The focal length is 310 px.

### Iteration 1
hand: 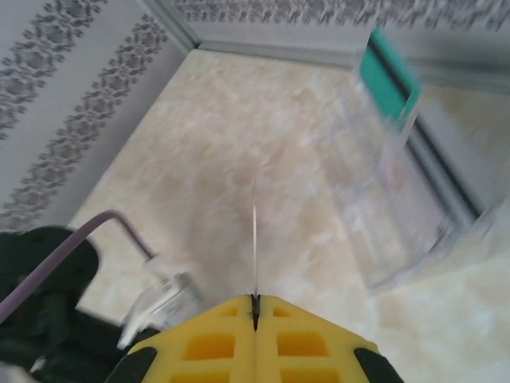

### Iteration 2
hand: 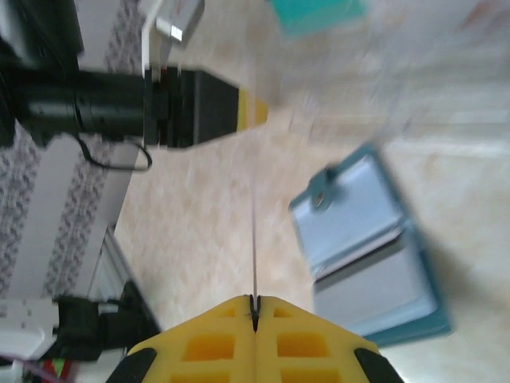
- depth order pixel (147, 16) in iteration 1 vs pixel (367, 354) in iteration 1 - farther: Pixel (147, 16) in iteration 1.
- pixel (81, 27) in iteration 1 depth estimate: 593 mm.
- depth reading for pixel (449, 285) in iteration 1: 269 mm.
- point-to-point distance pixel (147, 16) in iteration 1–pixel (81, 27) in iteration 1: 139 mm.
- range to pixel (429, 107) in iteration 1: 221 mm.
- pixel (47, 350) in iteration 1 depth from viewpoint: 242 mm.
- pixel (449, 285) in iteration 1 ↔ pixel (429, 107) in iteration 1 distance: 154 mm.
